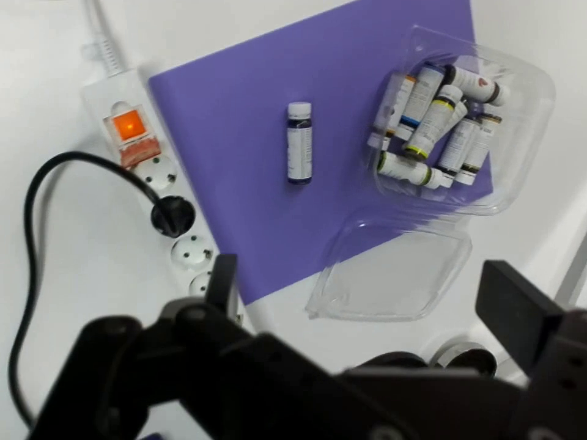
Check: the loose bottle at pixel (299,143) nearer than 600 millimeters to camera? (yes/no)
Yes.

Find the distance between the surface at (287,117) and the camera.
The surface at (287,117) sits about 442 millimeters away.

At what distance from the camera does the purple mat at pixel (249,153) appear?
443 millimeters, roughly.

What is the direct line distance between the purple mat at pixel (249,153) and the loose bottle at pixel (299,143)?
roughly 51 millimeters

Under 1000 millimeters from the camera, the surface at (109,231)? (yes/no)
Yes.

For this image, is the surface at (224,115) less than 200 millimeters away from the camera? (yes/no)
No.

For the surface at (387,65) and the surface at (52,96), which is farther from the camera?
The surface at (387,65).

